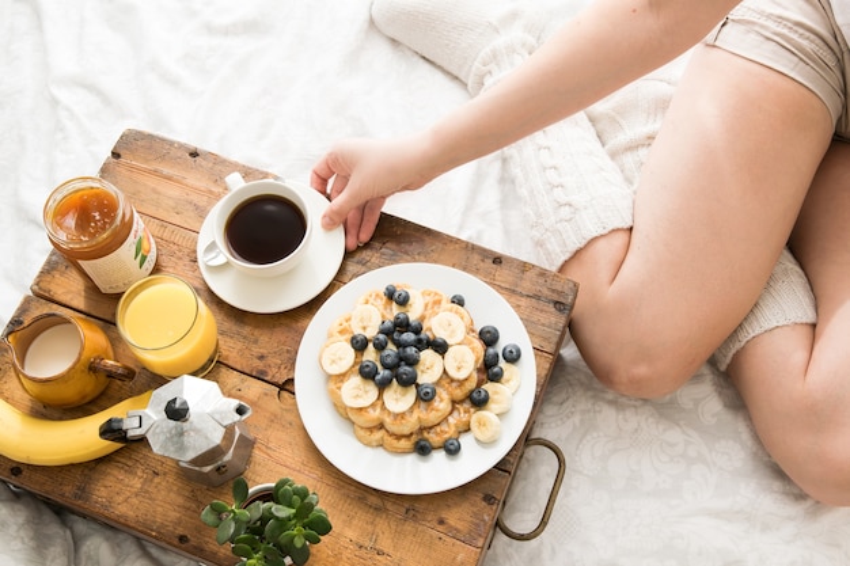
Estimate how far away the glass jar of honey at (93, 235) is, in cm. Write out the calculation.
Opposite edges: (61, 183), (129, 287)
True size ≈ 17.0 cm
Size in pixels = √((129 - 61)² + (287 - 183)²) = 124 px
Focal length ≈ 760 px
Depth = focal length × true size / size in pixels = 760 × 17.0 / 124 = 104.2 cm
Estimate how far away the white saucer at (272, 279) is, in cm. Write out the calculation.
Opposite edges: (196, 243), (344, 243)
True size ≈ 22.4 cm
Size in pixels = 344 - 196 = 148 px
Depth = focal length × true size / size in pixels = 760 × 22.4 / 148 = 115.0 cm
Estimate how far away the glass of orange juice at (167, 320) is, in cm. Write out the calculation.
Opposite edges: (167, 275), (167, 379)
True size ≈ 13.9 cm
Size in pixels = 379 - 275 = 104 px
Depth = focal length × true size / size in pixels = 760 × 13.9 / 104 = 101.6 cm
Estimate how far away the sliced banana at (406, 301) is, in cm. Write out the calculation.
Opposite edges: (410, 287), (410, 320)
True size ≈ 4.7 cm
Size in pixels = 320 - 287 = 33 px
Depth = focal length × true size / size in pixels = 760 × 4.7 / 33 = 108.2 cm
